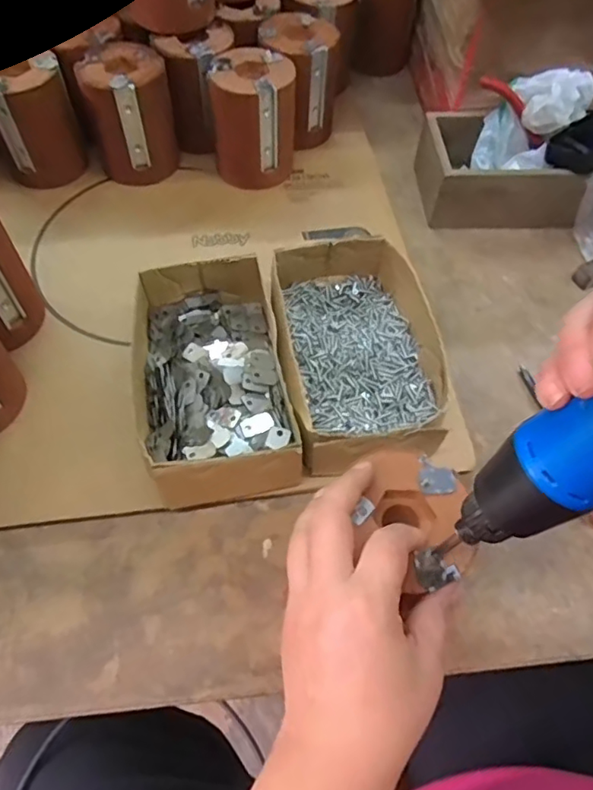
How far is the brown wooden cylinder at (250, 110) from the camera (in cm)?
54.0
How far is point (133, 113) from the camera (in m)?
0.503
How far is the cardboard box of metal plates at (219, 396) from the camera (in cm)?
41.0
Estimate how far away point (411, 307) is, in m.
0.396
